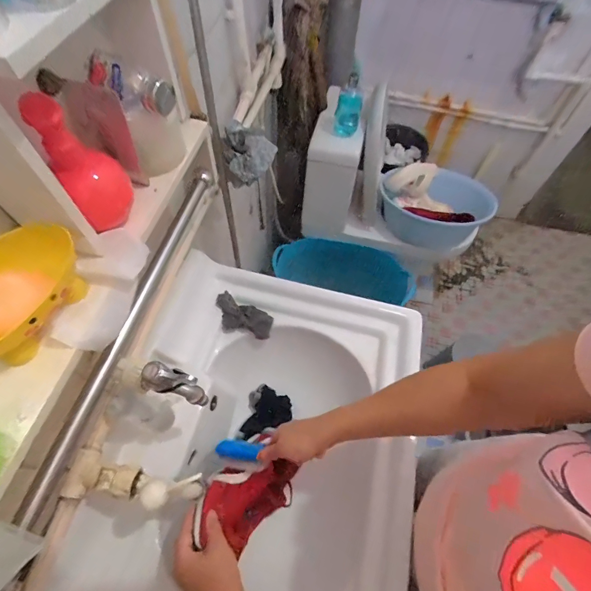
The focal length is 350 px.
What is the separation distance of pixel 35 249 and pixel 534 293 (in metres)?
2.045

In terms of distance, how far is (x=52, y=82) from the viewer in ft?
1.002

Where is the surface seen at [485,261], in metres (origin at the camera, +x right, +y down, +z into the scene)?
(0.989, -0.175, 1.818)

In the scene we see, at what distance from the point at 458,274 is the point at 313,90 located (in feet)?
3.710

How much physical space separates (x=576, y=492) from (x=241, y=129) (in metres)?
0.576

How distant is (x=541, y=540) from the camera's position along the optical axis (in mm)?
230

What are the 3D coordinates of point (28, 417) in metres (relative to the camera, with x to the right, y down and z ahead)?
(-0.200, 0.091, 0.261)

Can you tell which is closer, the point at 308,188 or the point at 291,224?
the point at 308,188

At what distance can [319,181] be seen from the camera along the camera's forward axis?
1149mm

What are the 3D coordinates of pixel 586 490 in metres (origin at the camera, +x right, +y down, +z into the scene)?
(0.188, 0.126, 0.225)

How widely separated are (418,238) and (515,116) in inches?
32.87

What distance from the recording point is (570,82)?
54.14 inches

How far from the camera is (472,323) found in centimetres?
169.8

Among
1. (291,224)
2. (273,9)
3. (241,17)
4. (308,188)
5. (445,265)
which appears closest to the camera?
(241,17)

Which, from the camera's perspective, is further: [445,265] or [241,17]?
[445,265]

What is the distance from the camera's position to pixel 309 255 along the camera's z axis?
1.429m

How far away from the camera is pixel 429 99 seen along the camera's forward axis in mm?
1568

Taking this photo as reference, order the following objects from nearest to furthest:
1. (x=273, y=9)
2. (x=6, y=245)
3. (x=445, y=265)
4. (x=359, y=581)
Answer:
(x=6, y=245), (x=359, y=581), (x=273, y=9), (x=445, y=265)

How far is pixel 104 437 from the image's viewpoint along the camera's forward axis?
0.456 meters

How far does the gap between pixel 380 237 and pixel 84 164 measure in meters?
1.141

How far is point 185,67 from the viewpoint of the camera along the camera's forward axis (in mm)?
512

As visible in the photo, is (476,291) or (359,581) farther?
(476,291)

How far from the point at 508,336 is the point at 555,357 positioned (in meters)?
1.630
